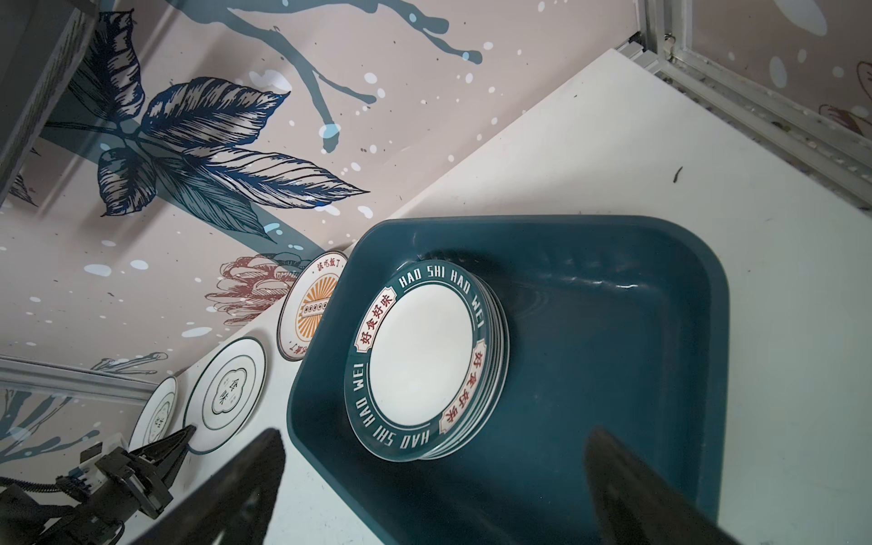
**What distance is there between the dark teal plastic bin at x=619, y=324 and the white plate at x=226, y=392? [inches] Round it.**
~26 inches.

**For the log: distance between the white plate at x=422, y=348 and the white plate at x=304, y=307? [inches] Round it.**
~12 inches.

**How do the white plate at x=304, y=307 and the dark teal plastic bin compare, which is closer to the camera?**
The dark teal plastic bin.

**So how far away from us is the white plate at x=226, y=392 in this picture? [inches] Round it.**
~22 inches.

